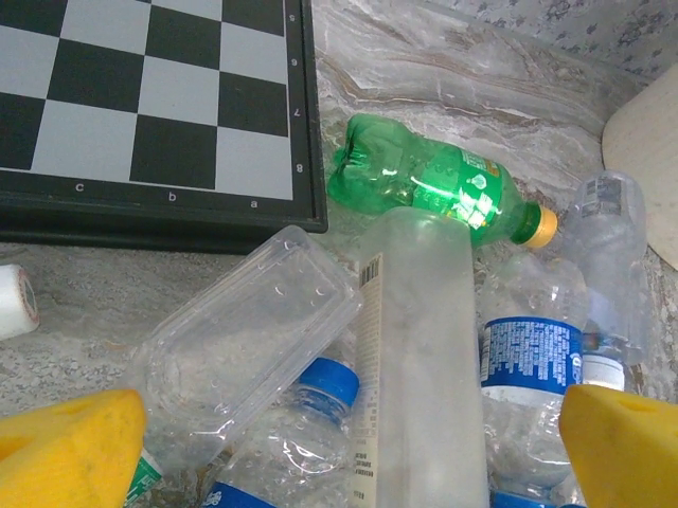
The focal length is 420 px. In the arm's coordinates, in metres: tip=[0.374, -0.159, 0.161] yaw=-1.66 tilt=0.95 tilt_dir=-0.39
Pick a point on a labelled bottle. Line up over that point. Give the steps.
Labelled bottle: at (417, 439)
Spot straight below the gripper: (261, 431)
Error right in the image ≈ 0.070 m
Error up in the image ≈ -0.003 m
Image right, in the arm's axes = (cos(yaw), sin(yaw)) = (cos(-1.66), sin(-1.66)) = (-0.089, -0.996)
Image up, in the arm's axes = (-sin(yaw), cos(yaw)) = (0.996, -0.089)
Move = error right × image right + error up × image up = 0.070 × (-0.089, -0.996) + (-0.003) × (0.996, -0.089) = (-0.009, -0.069) m
Goal = tip + move = (0.374, -0.159) + (-0.009, -0.069) = (0.365, -0.228) m
Distance to move = √((-0.009)² + (-0.069)²) = 0.070 m
Lined up before the move (within 0.02 m)? 0.070 ≥ 0.02, so no
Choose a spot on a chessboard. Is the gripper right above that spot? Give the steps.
Chessboard: at (159, 119)
Spot straight below the gripper: (261, 431)
Error right in the image ≈ -0.067 m
Error up in the image ≈ 0.148 m
Image right, in the arm's axes = (cos(yaw), sin(yaw)) = (cos(-1.66), sin(-1.66)) = (-0.089, -0.996)
Image up, in the arm's axes = (-sin(yaw), cos(yaw)) = (0.996, -0.089)
Move = error right × image right + error up × image up = -0.067 × (-0.089, -0.996) + 0.148 × (0.996, -0.089) = (0.153, 0.054) m
Goal = tip + move = (0.374, -0.159) + (0.153, 0.054) = (0.527, -0.105) m
Distance to move = √(0.153² + 0.054²) = 0.162 m
Lined up (within 0.02 m)? 0.162 ≥ 0.02, so no
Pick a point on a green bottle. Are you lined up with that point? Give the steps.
Green bottle: at (389, 168)
Spot straight below the gripper: (261, 431)
Error right in the image ≈ 0.060 m
Error up in the image ≈ 0.142 m
Image right, in the arm's axes = (cos(yaw), sin(yaw)) = (cos(-1.66), sin(-1.66)) = (-0.089, -0.996)
Image up, in the arm's axes = (-sin(yaw), cos(yaw)) = (0.996, -0.089)
Move = error right × image right + error up × image up = 0.060 × (-0.089, -0.996) + 0.142 × (0.996, -0.089) = (0.136, -0.072) m
Goal = tip + move = (0.374, -0.159) + (0.136, -0.072) = (0.510, -0.231) m
Distance to move = √(0.136² + (-0.072)²) = 0.154 m
Lined up (within 0.02 m)? 0.154 ≥ 0.02, so no
